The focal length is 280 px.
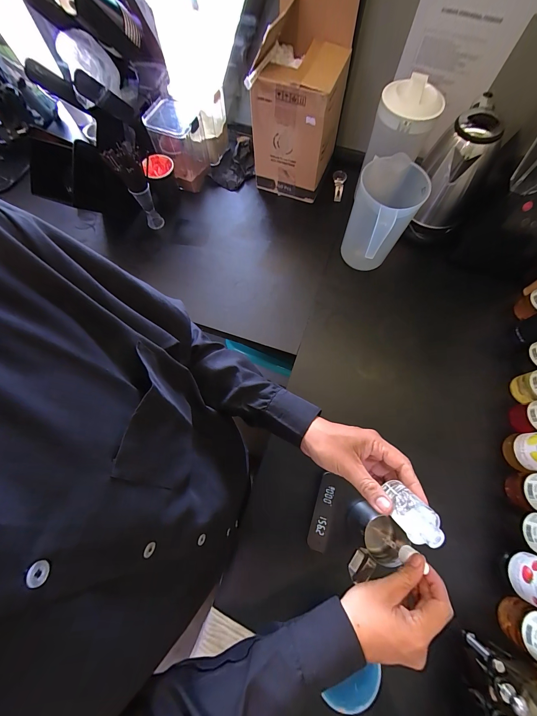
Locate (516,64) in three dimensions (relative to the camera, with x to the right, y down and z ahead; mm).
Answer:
(551, -651, 594)

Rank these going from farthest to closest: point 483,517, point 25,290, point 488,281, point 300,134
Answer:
point 488,281
point 300,134
point 483,517
point 25,290

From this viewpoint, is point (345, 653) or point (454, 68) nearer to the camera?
point (345, 653)

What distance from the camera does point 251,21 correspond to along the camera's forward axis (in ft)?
2.527

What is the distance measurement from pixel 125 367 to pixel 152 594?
0.201m

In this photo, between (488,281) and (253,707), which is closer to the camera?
(253,707)

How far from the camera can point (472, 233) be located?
2.095ft

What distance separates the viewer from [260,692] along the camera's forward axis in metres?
0.269

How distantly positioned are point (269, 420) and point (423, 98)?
0.692m

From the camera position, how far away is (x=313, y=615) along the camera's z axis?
310 millimetres

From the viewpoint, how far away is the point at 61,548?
163 millimetres

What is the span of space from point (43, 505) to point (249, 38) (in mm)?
1243

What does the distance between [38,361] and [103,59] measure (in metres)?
0.723

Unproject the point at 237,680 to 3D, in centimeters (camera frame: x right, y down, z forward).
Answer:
(-3.1, 32.8, 28.4)

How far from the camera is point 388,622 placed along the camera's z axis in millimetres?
292

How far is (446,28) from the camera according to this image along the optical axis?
59.2cm

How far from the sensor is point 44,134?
1.789ft

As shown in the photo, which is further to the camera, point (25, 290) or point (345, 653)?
point (345, 653)

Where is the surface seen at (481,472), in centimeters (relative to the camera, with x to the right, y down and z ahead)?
(47.3, 25.3, 60.2)

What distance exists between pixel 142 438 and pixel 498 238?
0.822m

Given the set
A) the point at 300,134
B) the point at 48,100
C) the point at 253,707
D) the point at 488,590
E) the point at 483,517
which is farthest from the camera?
the point at 48,100

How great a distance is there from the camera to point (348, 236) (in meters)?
0.644

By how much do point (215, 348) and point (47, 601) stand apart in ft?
0.979
